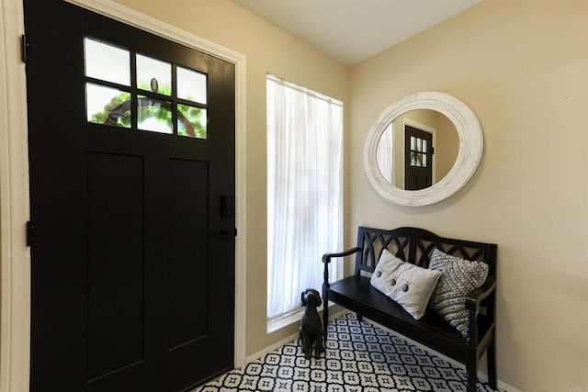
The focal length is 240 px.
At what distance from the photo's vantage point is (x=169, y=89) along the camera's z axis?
1420 millimetres

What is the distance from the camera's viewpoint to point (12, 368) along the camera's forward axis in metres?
1.03

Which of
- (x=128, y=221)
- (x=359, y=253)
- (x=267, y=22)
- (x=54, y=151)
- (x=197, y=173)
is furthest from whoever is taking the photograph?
(x=359, y=253)

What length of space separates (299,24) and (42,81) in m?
1.61

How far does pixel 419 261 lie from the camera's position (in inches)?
74.8

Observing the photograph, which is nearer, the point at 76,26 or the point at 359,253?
the point at 76,26

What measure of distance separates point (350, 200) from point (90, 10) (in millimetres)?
2255

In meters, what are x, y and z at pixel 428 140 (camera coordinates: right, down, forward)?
(1.06, -0.44, 1.91)

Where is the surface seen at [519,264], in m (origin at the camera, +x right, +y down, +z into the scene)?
(1.40, 0.43, 1.51)

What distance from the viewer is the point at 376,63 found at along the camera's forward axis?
2.25 meters

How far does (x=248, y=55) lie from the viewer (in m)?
1.73

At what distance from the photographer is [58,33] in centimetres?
110

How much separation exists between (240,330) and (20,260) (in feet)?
4.08

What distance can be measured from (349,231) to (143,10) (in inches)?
90.5

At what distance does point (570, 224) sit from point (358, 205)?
1.39 meters

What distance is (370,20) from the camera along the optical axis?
1816 millimetres

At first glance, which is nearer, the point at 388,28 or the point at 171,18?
the point at 171,18

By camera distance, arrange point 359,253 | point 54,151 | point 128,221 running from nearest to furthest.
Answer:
point 54,151 → point 128,221 → point 359,253

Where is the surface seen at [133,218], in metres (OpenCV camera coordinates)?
(-0.87, 0.12, 1.31)

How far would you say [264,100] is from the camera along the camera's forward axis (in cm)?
181

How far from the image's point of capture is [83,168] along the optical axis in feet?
3.83

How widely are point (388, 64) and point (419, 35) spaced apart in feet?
0.97

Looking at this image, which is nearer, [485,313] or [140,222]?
[140,222]
